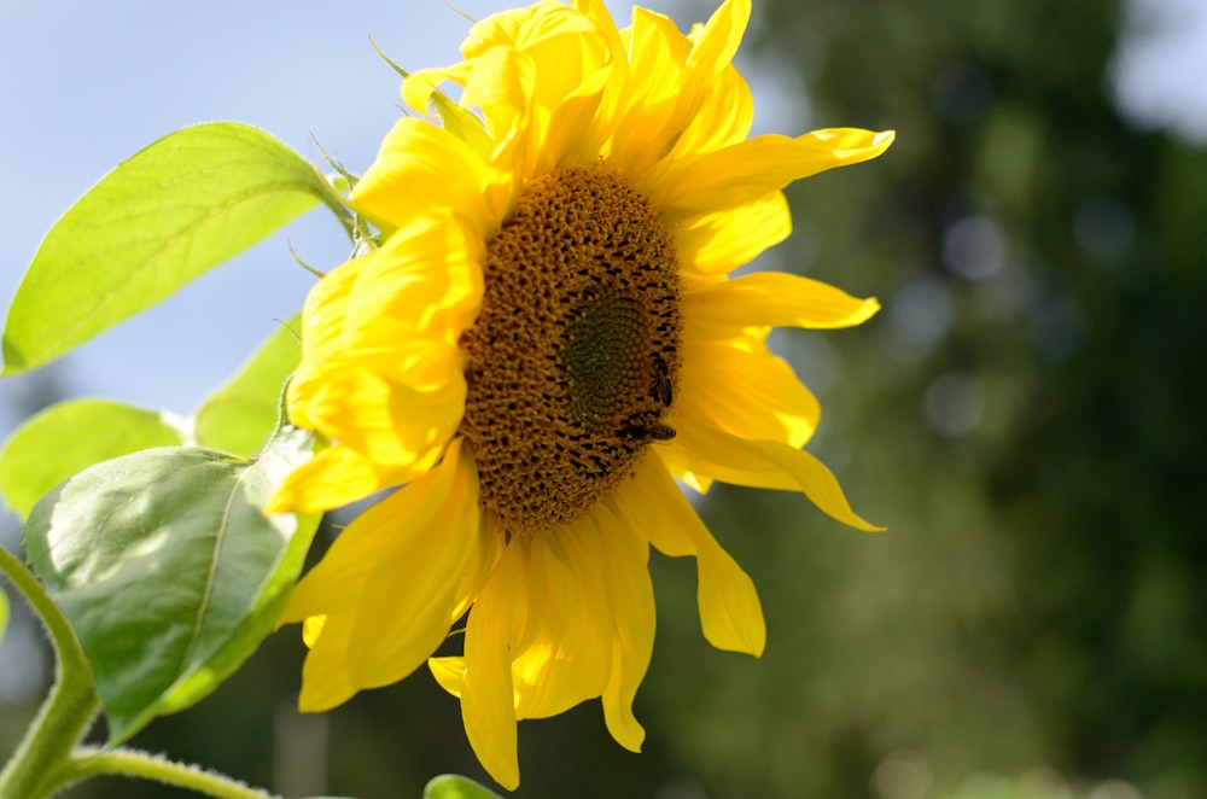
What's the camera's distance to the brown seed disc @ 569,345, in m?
0.508
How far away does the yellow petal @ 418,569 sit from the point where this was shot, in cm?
44.4
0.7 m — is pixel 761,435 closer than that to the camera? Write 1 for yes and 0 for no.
1
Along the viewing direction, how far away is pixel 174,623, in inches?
14.4
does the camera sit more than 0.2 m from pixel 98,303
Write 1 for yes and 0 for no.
1
